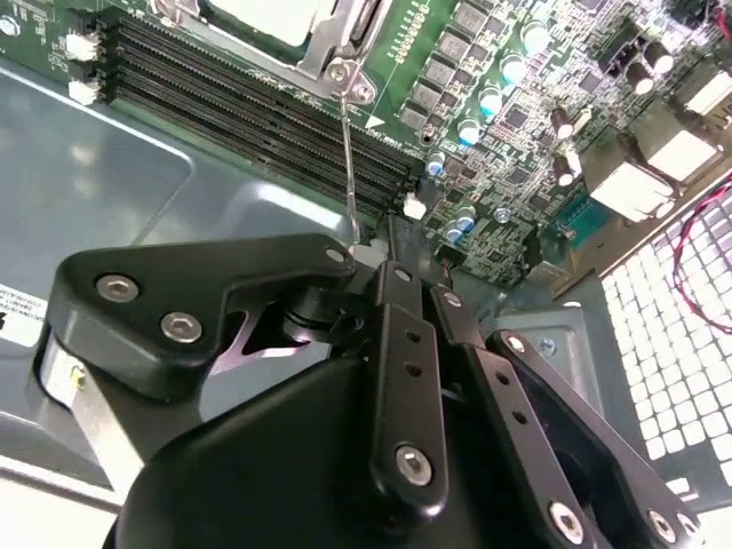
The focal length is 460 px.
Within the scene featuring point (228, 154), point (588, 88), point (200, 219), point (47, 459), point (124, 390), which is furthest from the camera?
point (228, 154)

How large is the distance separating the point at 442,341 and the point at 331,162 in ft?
0.414

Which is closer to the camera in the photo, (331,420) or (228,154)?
(331,420)

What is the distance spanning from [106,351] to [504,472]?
0.066m

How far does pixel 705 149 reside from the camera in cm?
14.9

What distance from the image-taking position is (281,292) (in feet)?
0.344

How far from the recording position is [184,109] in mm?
203

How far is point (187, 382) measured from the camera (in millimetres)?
72

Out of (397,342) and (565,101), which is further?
(565,101)

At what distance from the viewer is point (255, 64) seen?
183 millimetres

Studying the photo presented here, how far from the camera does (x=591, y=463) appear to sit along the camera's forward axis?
9.5 cm

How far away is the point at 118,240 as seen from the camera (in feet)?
0.570

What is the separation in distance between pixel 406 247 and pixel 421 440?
8.6 cm

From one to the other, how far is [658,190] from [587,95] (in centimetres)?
4.5

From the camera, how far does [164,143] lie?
0.213m

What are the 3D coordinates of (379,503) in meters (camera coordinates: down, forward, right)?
(0.031, 0.060, 0.002)

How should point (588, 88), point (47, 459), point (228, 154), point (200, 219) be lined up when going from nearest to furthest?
point (47, 459)
point (588, 88)
point (200, 219)
point (228, 154)

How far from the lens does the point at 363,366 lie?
0.295ft

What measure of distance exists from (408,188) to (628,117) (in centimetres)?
9.2

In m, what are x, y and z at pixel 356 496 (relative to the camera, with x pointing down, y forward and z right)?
(0.032, 0.064, -0.001)

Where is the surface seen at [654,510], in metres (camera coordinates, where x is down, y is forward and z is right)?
(0.044, 0.082, 0.053)

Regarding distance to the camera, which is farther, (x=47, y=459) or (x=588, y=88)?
(x=588, y=88)

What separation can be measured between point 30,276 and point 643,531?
18.2 cm
